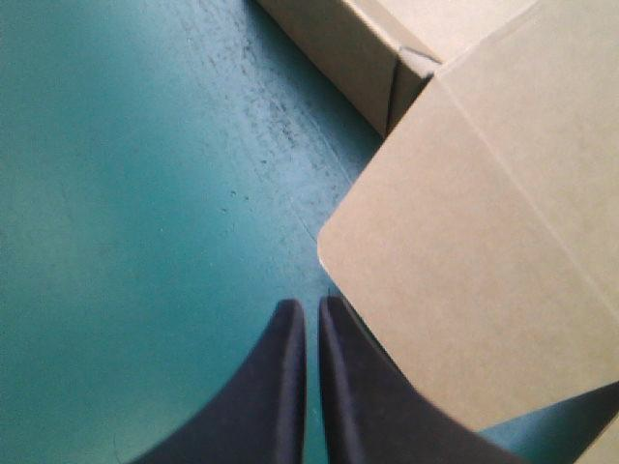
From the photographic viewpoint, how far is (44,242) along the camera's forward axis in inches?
12.79

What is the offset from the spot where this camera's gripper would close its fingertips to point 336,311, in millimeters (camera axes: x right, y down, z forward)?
(5, -8, -14)

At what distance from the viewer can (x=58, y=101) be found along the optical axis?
362mm

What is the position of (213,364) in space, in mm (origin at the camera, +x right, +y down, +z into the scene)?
(-55, 94, 286)

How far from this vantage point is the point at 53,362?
0.296 meters

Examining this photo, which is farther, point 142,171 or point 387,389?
point 142,171

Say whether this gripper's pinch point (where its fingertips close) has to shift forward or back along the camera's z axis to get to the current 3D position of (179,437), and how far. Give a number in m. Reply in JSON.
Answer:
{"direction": "back", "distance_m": 0.055}

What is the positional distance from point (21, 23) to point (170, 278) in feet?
0.837

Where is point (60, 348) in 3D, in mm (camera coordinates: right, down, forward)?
(-152, 87, 299)

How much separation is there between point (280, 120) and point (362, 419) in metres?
0.286

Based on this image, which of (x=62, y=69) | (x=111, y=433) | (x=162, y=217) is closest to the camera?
(x=111, y=433)

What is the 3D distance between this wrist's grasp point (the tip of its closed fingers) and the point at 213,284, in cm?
19.3

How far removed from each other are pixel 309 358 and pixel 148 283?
113 mm

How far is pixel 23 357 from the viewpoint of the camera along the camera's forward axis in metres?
0.300

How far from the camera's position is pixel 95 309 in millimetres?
305

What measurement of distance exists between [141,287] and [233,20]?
21.1cm

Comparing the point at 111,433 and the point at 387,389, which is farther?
the point at 111,433

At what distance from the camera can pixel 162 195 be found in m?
0.327

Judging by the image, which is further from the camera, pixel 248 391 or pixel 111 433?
pixel 111 433

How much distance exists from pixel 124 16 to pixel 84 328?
24.0 cm

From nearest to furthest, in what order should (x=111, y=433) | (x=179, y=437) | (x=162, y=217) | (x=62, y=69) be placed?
(x=179, y=437), (x=111, y=433), (x=162, y=217), (x=62, y=69)

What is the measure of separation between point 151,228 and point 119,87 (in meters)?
0.118

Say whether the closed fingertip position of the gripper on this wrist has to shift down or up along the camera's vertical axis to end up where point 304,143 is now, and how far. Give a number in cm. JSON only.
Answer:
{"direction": "up", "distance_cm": 7.6}

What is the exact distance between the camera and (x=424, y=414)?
69 millimetres

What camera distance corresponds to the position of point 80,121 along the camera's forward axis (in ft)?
1.161

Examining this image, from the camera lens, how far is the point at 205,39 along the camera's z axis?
0.367m

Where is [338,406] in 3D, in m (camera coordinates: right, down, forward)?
(0.005, 0.031, 0.076)
